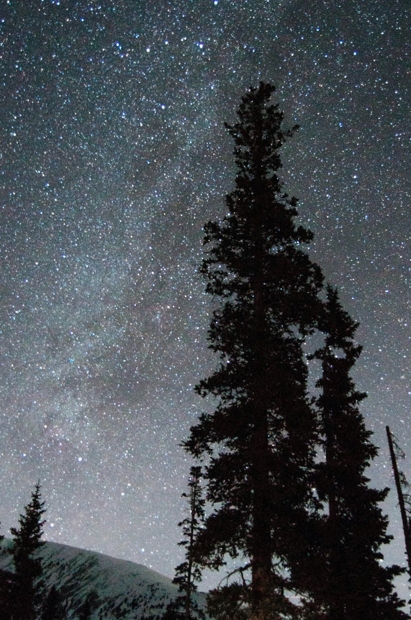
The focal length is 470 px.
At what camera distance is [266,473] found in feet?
32.7

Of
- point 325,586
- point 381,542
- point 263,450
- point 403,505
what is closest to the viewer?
point 263,450

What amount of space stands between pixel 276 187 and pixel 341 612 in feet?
41.4

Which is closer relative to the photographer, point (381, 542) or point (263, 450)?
point (263, 450)

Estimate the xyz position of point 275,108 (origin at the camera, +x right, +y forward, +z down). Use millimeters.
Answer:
(2341, 16002, -6744)

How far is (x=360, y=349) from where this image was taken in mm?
17902

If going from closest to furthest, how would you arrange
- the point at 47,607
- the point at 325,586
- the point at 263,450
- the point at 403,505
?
1. the point at 263,450
2. the point at 325,586
3. the point at 403,505
4. the point at 47,607

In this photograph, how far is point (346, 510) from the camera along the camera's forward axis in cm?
1511

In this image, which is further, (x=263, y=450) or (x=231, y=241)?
(x=231, y=241)

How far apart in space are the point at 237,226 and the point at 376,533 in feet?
33.6

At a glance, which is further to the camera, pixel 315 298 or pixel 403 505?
pixel 403 505

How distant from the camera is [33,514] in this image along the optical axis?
3431cm

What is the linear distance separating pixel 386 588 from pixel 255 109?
52.1 feet

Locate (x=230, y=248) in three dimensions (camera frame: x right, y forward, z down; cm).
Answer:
(72, 1387, -178)

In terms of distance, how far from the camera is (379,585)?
46.4 ft

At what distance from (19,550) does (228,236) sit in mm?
29368

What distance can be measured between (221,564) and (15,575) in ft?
89.9

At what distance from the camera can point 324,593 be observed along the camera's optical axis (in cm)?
1249

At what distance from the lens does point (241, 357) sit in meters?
11.8

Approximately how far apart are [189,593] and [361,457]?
1461cm

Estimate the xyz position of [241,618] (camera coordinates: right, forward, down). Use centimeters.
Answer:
(64, 838, 552)

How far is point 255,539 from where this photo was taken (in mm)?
9541

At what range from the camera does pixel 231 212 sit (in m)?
14.5
